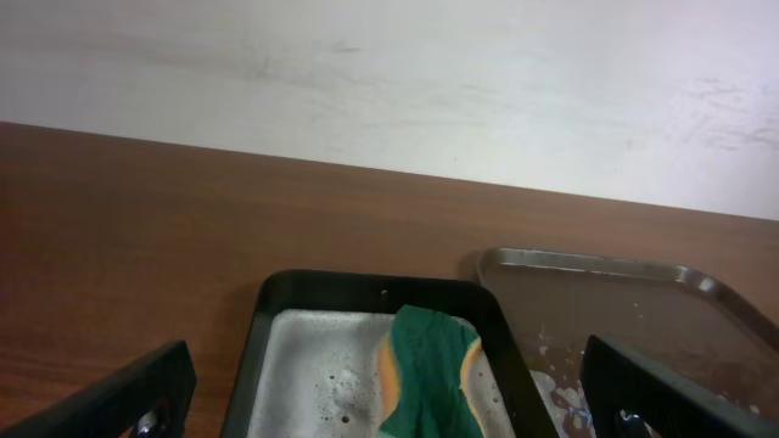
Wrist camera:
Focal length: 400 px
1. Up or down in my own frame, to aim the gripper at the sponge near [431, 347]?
down
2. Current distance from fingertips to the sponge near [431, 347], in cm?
19.5 centimetres
